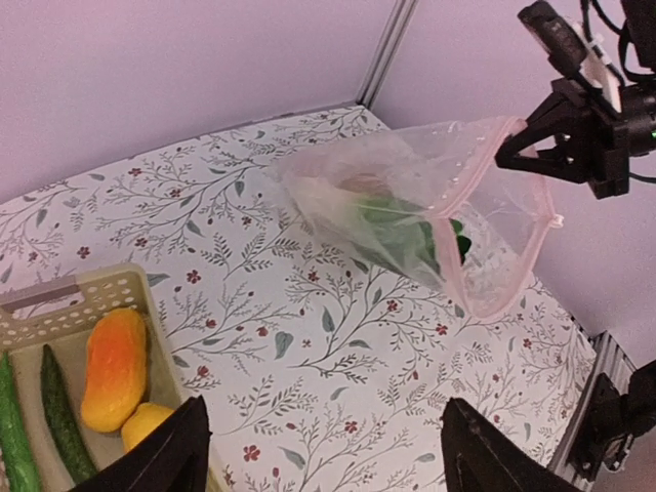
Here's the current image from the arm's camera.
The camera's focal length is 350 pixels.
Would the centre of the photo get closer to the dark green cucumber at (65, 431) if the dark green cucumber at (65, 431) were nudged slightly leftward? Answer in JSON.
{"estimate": "no"}
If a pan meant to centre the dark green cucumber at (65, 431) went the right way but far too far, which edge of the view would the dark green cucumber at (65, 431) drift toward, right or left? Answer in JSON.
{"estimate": "right"}
